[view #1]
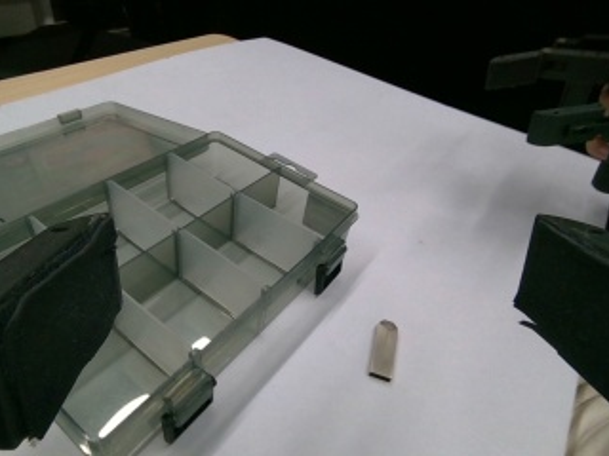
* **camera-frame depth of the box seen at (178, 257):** 241 millimetres.
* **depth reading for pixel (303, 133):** 420 millimetres.
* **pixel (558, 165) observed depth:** 462 millimetres.
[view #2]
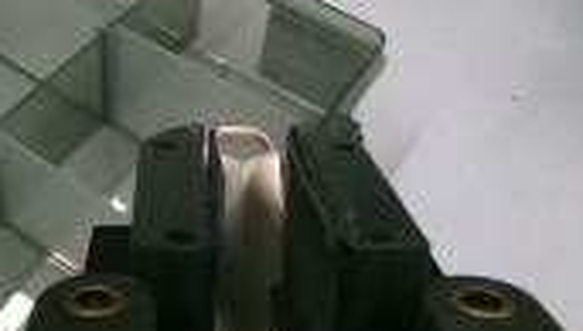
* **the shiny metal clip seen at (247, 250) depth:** 89 millimetres.
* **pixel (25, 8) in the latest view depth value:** 218 millimetres.
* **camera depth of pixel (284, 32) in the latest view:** 238 millimetres.
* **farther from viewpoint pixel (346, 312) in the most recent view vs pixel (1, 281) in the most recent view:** Pixel (1, 281) in the most recent view.
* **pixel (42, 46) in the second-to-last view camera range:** 1009 millimetres.
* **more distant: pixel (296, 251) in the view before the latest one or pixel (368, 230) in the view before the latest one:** Pixel (368, 230) in the view before the latest one.
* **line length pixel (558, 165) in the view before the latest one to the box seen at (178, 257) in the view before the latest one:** 427 millimetres.
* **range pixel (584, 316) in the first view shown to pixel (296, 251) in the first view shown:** 187 millimetres.
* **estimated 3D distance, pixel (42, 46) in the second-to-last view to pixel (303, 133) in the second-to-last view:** 950 millimetres.
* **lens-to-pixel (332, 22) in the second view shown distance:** 227 millimetres.
